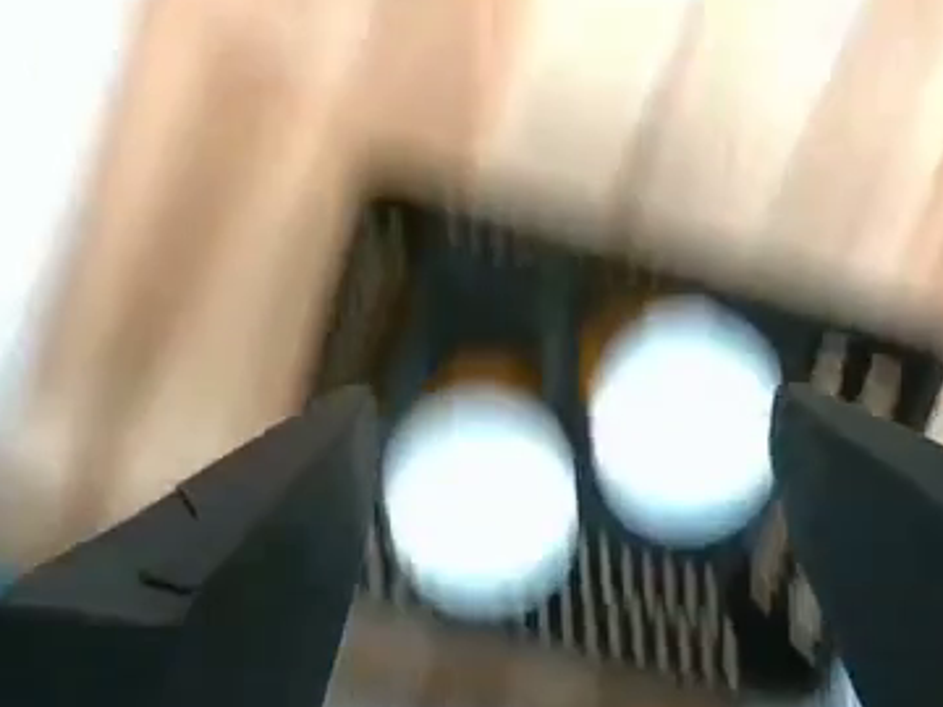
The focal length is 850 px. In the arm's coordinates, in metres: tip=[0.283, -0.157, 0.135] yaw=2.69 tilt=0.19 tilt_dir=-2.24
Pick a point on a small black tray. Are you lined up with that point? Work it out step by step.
Small black tray: at (457, 284)
Spot straight below the gripper: (518, 255)
Gap right in the picture ≈ -0.018 m
Gap up in the picture ≈ -0.009 m
Picture right, in the arm's axes = (cos(yaw), sin(yaw)) = (cos(2.69), sin(2.69)) = (-0.900, 0.436)
Picture up, in the arm's axes = (-sin(yaw), cos(yaw)) = (-0.436, -0.900)
Move = gap right × picture right + gap up × picture up = -0.018 × (-0.900, 0.436) + (-0.009) × (-0.436, -0.900) = (0.020, 0.000) m
Goal = tip + move = (0.283, -0.157) + (0.020, 0.000) = (0.303, -0.157) m
Distance to move = √(0.020² + 0.000²) = 0.02000 m
Lined up (within 0.02 m)? 0.02000 ≥ 0.02, so no
